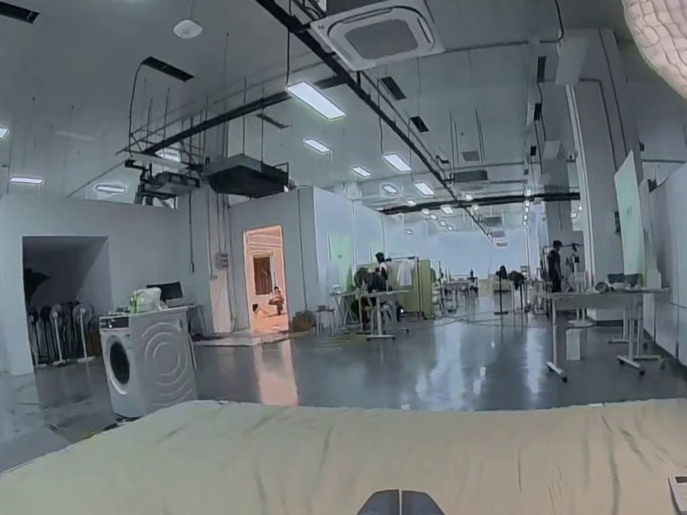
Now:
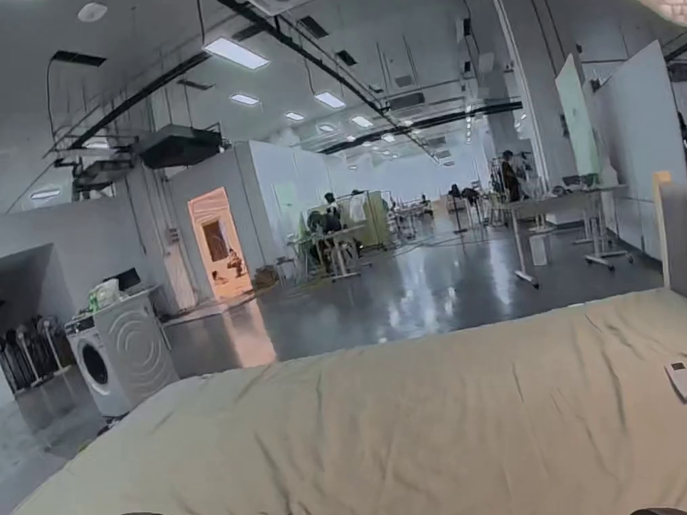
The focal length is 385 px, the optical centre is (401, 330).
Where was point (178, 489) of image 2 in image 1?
[169, 501]
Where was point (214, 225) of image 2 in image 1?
[264, 260]
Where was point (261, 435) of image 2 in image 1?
[261, 470]
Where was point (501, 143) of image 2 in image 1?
[554, 231]
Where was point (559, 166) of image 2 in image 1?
[606, 262]
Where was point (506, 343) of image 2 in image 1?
[518, 431]
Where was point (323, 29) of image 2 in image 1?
[401, 92]
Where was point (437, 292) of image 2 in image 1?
[469, 369]
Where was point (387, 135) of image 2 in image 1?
[446, 206]
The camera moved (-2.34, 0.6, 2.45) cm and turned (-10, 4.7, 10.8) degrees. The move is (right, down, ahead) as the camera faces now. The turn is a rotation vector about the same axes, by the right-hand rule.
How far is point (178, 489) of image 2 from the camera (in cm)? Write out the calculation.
Same point in image 1: (169, 501)
Lens distortion: too large to triangulate
Estimated depth: about 69.6 cm
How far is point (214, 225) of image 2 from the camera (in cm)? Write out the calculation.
Same point in image 1: (264, 260)
Lens distortion: too large to triangulate
Estimated depth: about 713.6 cm
